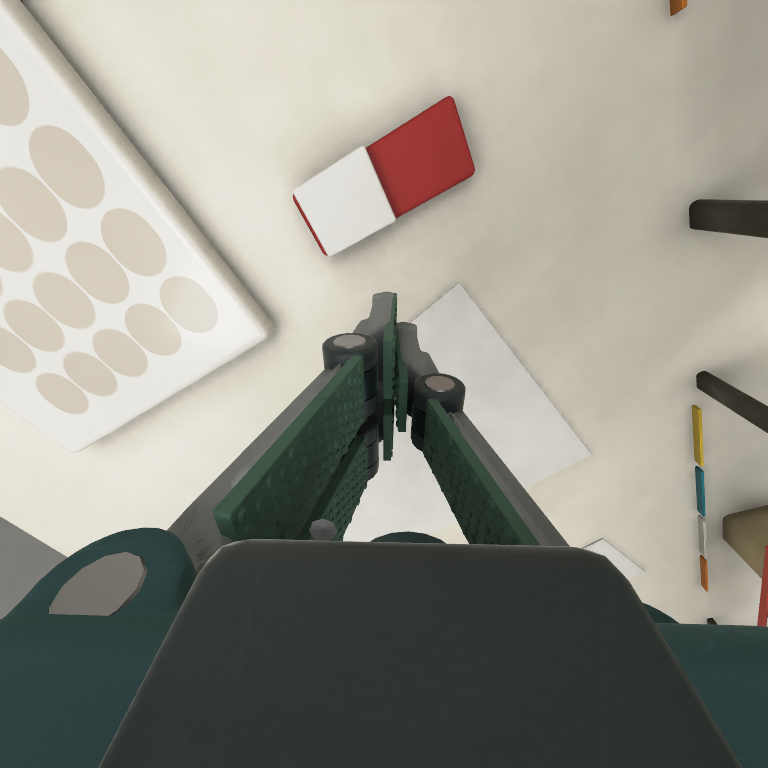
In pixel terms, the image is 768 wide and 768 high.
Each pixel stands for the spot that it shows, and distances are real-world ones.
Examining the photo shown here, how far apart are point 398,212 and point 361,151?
4.6 cm

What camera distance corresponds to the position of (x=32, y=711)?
0.032 m

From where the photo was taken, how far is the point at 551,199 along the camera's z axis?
25.7cm

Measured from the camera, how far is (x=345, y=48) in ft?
0.709

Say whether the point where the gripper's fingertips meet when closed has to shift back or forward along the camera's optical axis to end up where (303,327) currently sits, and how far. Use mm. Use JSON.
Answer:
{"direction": "forward", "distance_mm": 142}

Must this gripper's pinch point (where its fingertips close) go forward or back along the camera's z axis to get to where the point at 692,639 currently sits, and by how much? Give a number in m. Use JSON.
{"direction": "back", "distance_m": 0.138}

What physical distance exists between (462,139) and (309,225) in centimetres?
12.5

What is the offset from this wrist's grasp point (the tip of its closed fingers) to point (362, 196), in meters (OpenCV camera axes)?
(-0.021, -0.122, 0.060)

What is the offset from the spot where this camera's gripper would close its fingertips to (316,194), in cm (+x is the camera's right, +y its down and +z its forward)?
(-5.5, -12.4, 6.0)

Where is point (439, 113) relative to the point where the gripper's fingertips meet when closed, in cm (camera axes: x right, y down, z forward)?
(3.1, -16.7, 4.1)

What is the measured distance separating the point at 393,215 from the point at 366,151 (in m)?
0.043

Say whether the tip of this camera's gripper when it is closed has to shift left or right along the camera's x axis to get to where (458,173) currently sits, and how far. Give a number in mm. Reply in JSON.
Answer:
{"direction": "right", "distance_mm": 48}

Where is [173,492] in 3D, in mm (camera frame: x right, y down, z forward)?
(-288, 149, 444)

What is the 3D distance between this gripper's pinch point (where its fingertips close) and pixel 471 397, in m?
0.197

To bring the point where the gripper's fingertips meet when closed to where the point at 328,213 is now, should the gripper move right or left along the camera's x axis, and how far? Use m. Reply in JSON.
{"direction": "left", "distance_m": 0.047}

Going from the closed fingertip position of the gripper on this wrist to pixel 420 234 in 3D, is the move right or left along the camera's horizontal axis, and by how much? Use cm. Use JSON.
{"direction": "right", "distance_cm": 2.5}

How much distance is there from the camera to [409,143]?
225mm

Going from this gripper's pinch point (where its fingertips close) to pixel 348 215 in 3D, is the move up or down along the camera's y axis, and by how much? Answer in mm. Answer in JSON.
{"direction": "up", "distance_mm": 112}

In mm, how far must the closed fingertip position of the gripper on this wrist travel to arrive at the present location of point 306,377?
192

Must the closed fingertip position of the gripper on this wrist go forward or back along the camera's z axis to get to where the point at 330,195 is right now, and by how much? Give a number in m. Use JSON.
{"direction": "forward", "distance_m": 0.060}
